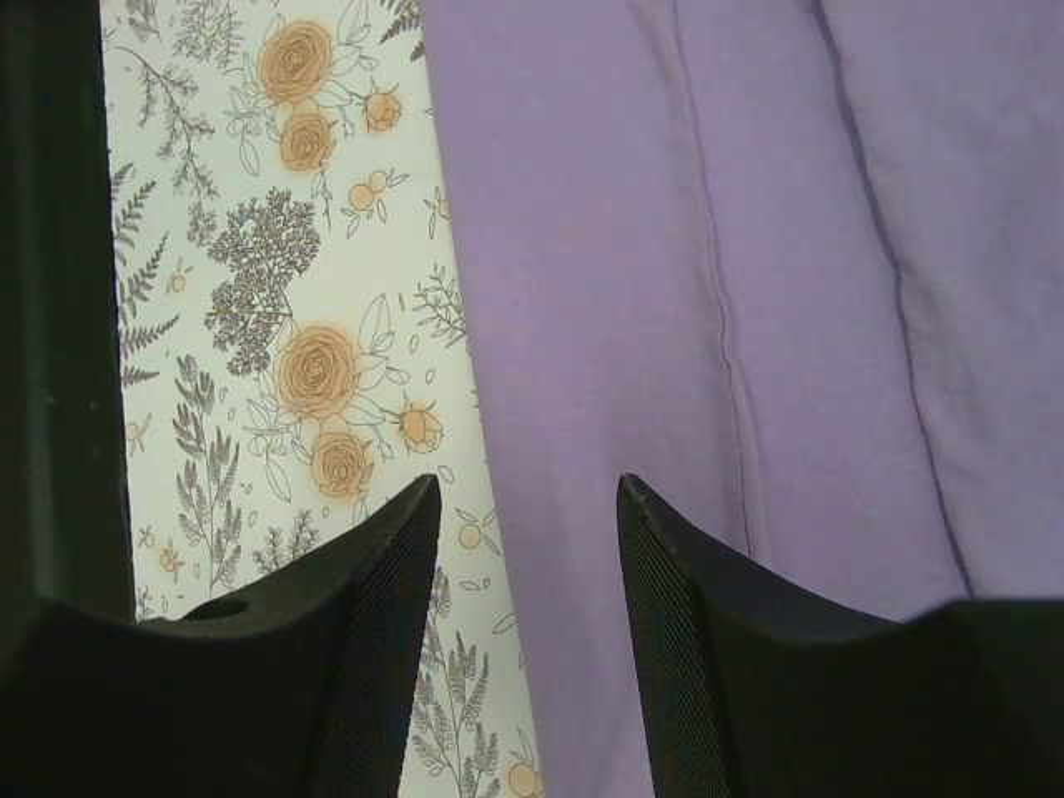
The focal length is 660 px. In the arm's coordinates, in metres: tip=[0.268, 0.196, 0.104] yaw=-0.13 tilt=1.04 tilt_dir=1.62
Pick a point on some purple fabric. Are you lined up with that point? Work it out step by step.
Purple fabric: at (677, 273)
Going straight down, the gripper lands at: (601, 493)
Offset right in the image ≈ 0.029 m
Offset up in the image ≈ 0.078 m
Image right, in the arm's axes = (cos(yaw), sin(yaw)) = (cos(-0.13), sin(-0.13)) = (0.992, -0.130)
Image up, in the arm's axes = (-sin(yaw), cos(yaw)) = (0.130, 0.992)
Move = offset right × image right + offset up × image up = 0.029 × (0.992, -0.130) + 0.078 × (0.130, 0.992) = (0.039, 0.074) m
Goal = tip + move = (0.268, 0.196) + (0.039, 0.074) = (0.307, 0.270) m
Length of the move = √(0.039² + 0.074²) = 0.084 m
Lined up (within 0.02 m)? 0.084 ≥ 0.02, so no
